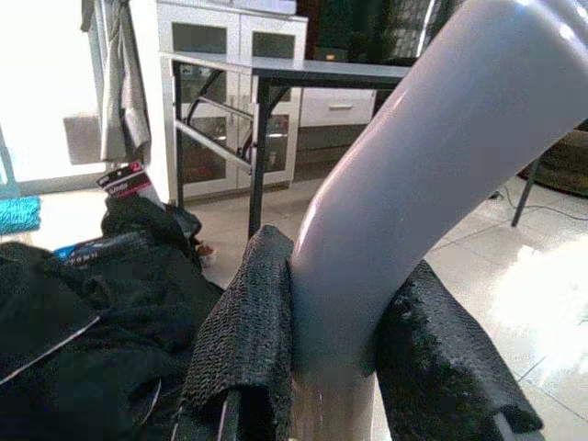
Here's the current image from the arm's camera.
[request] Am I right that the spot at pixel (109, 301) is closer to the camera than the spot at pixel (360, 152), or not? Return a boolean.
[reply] false
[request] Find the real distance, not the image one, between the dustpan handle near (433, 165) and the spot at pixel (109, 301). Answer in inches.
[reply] 27.4 inches
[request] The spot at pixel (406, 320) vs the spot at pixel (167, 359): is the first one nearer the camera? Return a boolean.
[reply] true
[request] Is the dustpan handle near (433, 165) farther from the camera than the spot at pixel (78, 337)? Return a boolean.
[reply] false
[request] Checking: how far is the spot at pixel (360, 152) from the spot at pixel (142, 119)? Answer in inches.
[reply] 68.4 inches
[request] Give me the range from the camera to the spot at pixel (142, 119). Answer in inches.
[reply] 63.5 inches
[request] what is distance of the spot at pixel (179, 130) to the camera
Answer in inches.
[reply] 48.8 inches
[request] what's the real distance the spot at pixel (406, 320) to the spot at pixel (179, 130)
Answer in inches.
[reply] 50.5 inches
